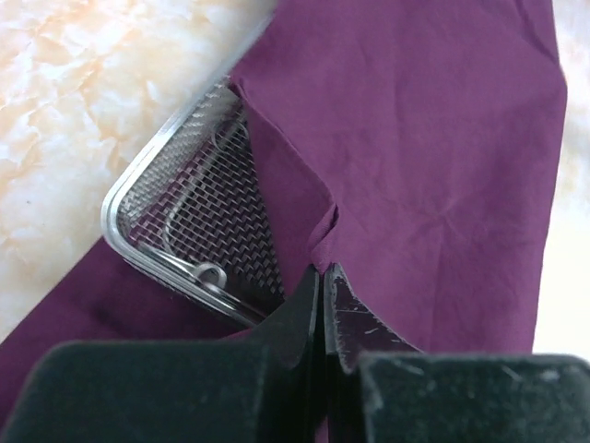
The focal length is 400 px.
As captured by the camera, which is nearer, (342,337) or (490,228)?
(342,337)

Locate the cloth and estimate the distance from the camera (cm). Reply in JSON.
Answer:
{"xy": [424, 203], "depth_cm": 30.8}

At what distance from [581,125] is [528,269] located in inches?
11.05

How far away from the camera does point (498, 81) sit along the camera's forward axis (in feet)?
1.163

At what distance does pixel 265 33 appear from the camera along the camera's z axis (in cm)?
29.1

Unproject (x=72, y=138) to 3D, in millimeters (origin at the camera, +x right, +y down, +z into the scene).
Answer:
(-151, -56, 280)

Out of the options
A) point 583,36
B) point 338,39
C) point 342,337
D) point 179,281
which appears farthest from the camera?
point 583,36

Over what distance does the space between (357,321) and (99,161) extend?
249 mm

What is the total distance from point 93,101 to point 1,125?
0.057 meters

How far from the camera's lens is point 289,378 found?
1.71 inches

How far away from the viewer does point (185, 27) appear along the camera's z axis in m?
0.335

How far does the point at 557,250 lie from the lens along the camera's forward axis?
15.02 inches

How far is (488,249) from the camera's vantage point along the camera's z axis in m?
0.300

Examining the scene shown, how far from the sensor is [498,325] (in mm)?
280

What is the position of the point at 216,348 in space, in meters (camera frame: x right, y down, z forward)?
(-0.007, 0.011, 0.034)

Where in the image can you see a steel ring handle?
[208, 273]

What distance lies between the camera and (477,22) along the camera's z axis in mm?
369

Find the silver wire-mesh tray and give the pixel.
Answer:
[194,217]

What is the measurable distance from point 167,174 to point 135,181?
0.059 meters

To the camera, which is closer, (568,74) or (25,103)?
(25,103)
